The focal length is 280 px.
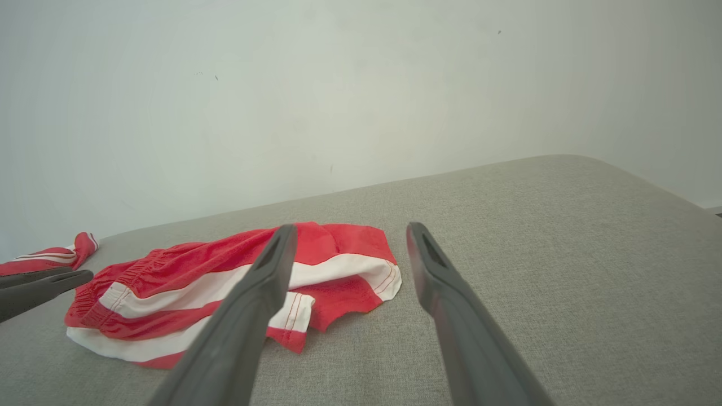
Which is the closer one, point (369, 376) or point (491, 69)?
point (369, 376)

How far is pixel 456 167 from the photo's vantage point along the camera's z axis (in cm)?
62.9

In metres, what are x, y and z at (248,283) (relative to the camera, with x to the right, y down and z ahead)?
(-0.033, 0.017, 0.080)

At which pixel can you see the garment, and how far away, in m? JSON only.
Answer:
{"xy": [186, 276], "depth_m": 0.279}

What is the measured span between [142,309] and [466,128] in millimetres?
618

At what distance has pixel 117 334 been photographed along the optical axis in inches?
10.36

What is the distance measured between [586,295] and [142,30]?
0.85 metres

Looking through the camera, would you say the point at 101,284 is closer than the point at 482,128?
Yes

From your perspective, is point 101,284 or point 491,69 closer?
point 101,284

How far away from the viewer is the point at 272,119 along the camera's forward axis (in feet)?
2.01

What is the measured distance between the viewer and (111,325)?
0.26 meters

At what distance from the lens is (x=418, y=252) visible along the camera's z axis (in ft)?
0.32

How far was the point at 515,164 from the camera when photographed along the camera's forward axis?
1.513ft

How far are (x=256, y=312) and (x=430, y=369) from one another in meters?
0.17

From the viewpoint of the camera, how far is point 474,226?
315mm

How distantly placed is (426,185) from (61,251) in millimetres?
633

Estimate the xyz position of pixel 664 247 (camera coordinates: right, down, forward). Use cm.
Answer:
(27.4, 2.0, 23.6)

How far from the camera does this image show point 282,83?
57.6 centimetres
